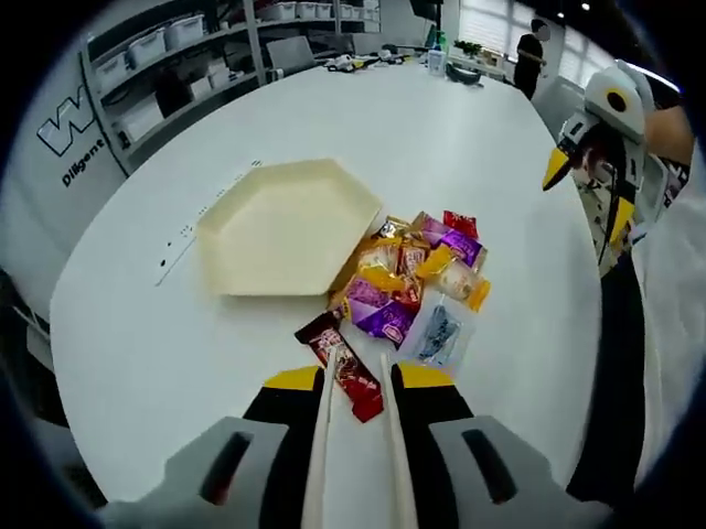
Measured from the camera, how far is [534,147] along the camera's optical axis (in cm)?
40.9

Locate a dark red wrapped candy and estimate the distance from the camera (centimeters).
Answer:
(346, 370), 16.8 centimeters

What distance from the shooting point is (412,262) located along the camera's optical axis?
0.722 ft

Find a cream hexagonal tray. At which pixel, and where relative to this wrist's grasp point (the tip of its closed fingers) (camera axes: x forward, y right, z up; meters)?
(289, 226), offset (0.137, -0.076, 0.094)

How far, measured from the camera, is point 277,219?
268mm

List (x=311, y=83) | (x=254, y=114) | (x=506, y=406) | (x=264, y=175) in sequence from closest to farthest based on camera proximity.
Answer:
(x=506, y=406)
(x=264, y=175)
(x=254, y=114)
(x=311, y=83)

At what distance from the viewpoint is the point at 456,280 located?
20.1cm

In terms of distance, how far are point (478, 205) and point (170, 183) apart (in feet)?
1.915

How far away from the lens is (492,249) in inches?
9.50

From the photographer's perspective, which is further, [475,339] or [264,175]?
[264,175]

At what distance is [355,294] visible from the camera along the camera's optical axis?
18.5 centimetres

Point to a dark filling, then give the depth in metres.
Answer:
[436,331], 0.183 metres

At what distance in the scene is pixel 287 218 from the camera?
0.268 m

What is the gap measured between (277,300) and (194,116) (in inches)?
101.58

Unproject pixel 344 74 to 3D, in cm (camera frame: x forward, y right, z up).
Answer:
(76.4, -5.5, 82.5)

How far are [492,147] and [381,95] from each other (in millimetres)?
367

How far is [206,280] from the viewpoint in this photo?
19.4 centimetres

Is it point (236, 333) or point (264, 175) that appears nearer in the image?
point (236, 333)

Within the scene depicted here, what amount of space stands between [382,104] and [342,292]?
539 mm

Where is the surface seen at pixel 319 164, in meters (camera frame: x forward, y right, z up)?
(0.290, -0.051, 0.133)
